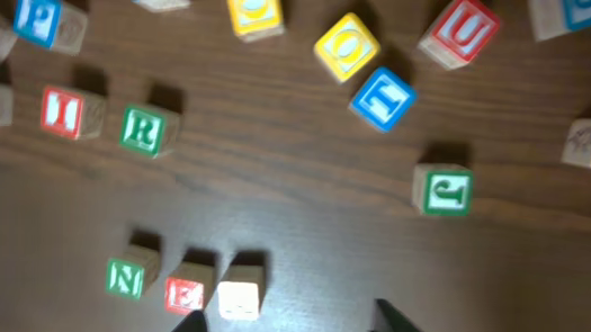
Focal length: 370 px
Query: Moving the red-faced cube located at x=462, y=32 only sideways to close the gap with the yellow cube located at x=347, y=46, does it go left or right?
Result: Left.
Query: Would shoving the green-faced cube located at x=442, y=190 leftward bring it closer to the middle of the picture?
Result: Yes.
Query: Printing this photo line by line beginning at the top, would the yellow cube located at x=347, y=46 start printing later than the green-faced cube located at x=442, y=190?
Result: No.
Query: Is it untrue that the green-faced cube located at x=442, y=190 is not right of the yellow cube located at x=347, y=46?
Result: Yes.
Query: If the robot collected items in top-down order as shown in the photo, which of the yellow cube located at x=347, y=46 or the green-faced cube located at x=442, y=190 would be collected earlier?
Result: The yellow cube.
